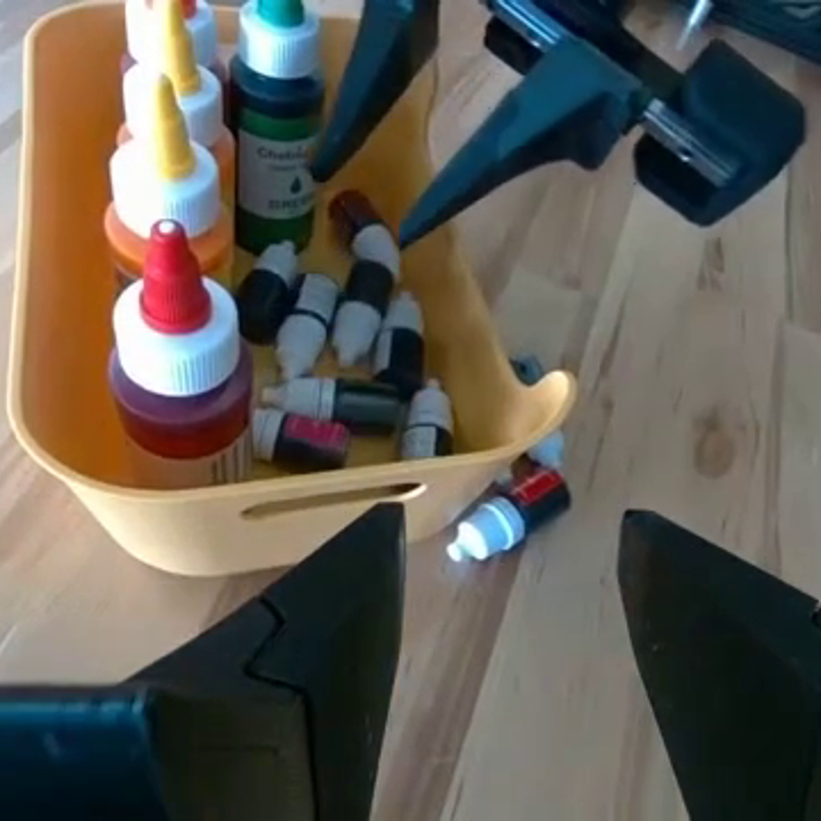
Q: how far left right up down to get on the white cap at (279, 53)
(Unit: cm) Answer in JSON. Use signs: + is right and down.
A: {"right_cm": -6.9, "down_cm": -8.5}
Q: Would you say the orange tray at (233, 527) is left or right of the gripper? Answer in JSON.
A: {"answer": "left"}
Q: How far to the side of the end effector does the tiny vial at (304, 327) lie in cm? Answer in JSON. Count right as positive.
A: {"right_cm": -6.8}
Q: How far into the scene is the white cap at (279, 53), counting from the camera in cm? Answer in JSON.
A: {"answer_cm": 24.0}
